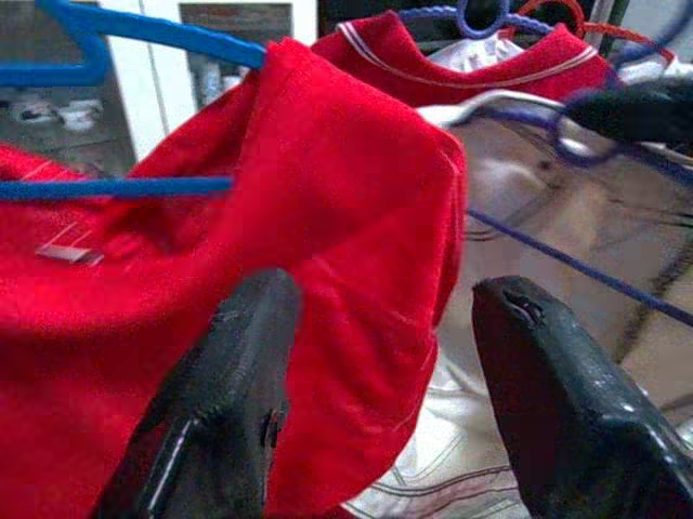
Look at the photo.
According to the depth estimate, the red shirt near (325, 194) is 15.5cm from the camera.
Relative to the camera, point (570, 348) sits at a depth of 6.7cm.
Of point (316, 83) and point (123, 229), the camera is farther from point (123, 229).
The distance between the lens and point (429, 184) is 15.0cm.
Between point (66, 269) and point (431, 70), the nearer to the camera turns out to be point (66, 269).
